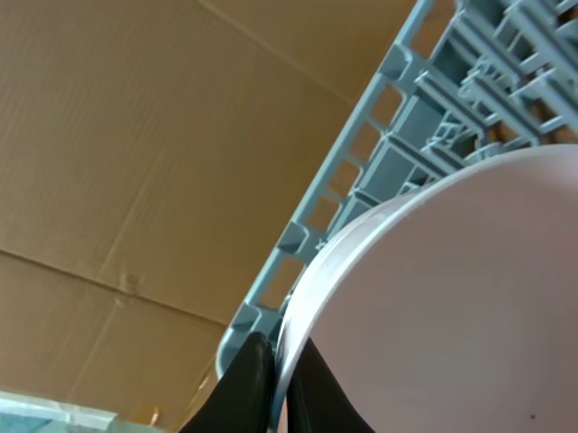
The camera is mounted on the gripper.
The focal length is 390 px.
- Is the spot at (92, 303) less than 0.3m out from the lens?
A. No
B. Yes
- A. No
- Need depth of the rack at (428, 132) from the camera.
A. 0.210m
B. 0.712m
C. 1.311m
D. 0.386m
- D. 0.386m
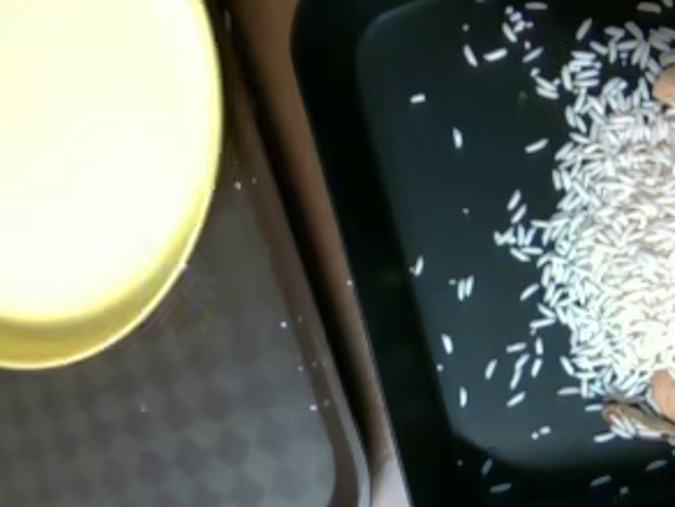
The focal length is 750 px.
- Is the spot at (12, 357) less than 0.5m out from the lens?
A. No
B. Yes
- B. Yes
- Need depth of the spot at (149, 438) from the camera.
A. 0.585m
B. 0.280m
- B. 0.280m
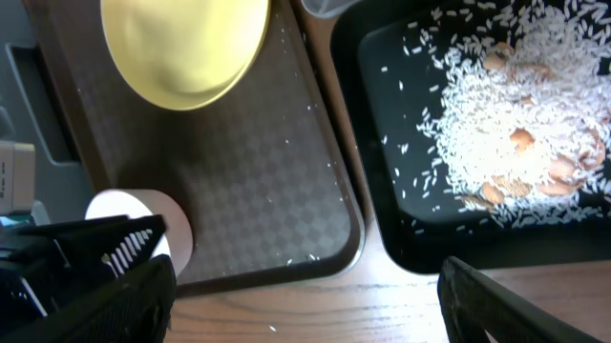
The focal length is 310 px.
- Is the plate at (186, 48) less than 0.63m out from the lens?
A. Yes
B. No
- A. Yes
- Need depth of the black tray at (383, 210) from the camera.
A. 0.231m
B. 0.138m
C. 0.386m
D. 0.083m
- A. 0.231m
